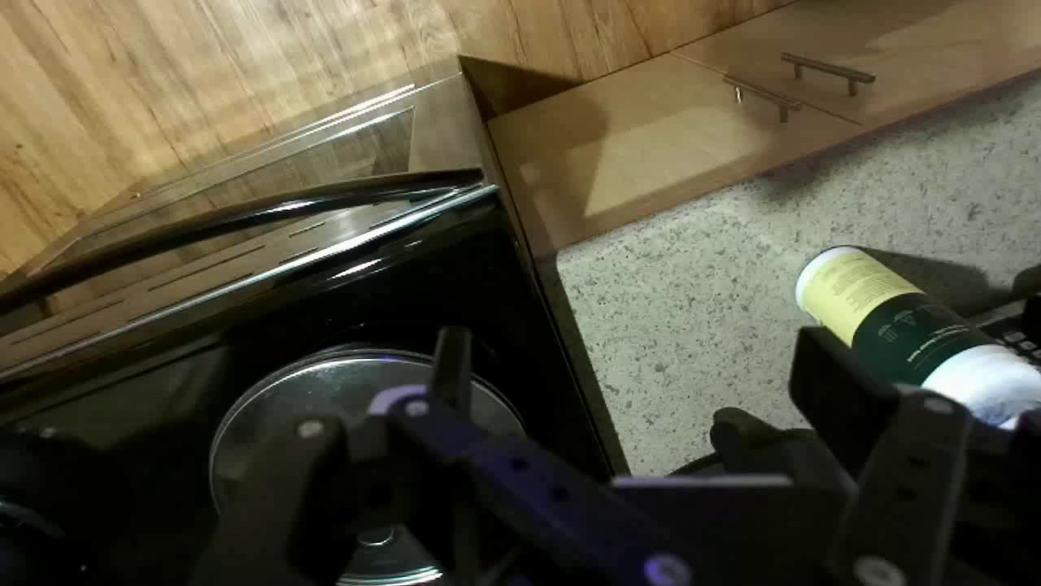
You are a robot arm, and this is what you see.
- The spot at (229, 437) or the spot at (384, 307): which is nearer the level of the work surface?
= spot at (384, 307)
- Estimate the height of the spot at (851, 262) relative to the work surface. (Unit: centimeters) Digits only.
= 3.5
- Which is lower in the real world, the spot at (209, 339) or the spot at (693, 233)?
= spot at (693, 233)
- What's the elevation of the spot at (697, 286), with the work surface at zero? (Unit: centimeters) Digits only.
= 0.0
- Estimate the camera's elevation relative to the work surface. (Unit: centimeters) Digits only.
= 51.6
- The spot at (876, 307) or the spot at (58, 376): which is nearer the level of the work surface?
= spot at (58, 376)
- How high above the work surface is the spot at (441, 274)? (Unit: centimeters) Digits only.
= 4.2
